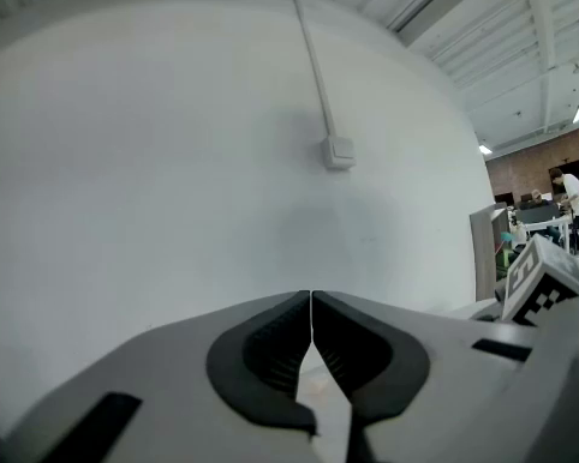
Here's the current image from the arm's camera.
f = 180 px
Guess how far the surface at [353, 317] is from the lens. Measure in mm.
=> 73 millimetres.
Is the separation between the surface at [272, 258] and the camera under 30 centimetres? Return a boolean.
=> False
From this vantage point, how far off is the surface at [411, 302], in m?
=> 0.581 metres.
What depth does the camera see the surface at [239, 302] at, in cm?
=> 39.2 centimetres.
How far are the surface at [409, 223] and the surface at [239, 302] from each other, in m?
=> 0.612 metres.
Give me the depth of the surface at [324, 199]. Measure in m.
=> 0.472 metres.
